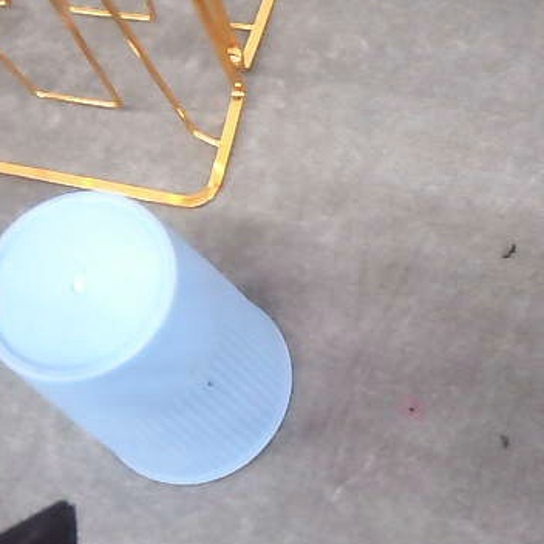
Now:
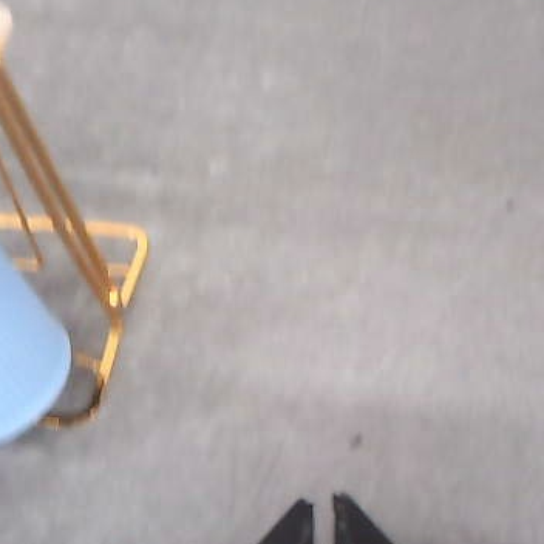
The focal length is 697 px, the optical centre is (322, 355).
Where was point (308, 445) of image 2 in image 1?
[451, 252]
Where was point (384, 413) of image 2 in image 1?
out of view
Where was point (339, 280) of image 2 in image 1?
[505, 49]
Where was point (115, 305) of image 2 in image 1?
[236, 68]
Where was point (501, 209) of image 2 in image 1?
out of view
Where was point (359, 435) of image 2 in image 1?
[514, 244]
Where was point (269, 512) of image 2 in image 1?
[401, 324]
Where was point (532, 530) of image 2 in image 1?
out of view
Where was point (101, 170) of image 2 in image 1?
out of view
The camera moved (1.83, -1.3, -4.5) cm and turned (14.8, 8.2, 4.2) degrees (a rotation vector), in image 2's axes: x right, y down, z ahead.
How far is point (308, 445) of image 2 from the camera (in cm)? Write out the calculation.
Match in image 1: (451, 252)
Lens distortion: small
Without the rotation = (451, 252) rotated by (-14.8, -8.2, -4.2) degrees = (348, 428)
Parallax in x = 348 - 308 = 40 px
Pixels from centre = 348 - 322 = 26 px
Depth = (focal length * move right - pixels from centre * move ahead) / parallax = (697 * 1.83 - 26 * (-4.5)) / 40 = (1275.51 - (-117)) / 40 = 1392.51 / 40 = 34.8 cm
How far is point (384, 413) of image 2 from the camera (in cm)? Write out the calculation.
Match in image 1: out of view, so can't triangulate
Estimated depth ~ 35.6 cm
